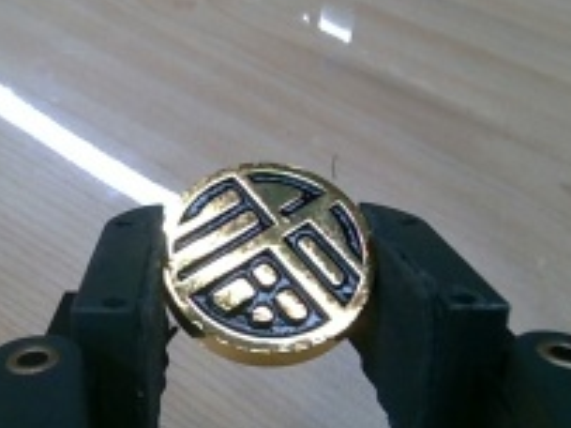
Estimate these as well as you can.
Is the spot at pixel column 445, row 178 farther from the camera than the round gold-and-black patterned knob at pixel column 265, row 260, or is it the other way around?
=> spot at pixel column 445, row 178
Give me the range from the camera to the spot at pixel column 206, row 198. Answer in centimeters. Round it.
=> 10
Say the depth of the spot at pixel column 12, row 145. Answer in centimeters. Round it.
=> 20
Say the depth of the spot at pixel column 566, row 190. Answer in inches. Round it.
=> 8
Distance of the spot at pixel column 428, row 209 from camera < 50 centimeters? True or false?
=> True
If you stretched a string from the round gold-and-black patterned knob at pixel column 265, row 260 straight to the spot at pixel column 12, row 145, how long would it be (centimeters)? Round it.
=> 15
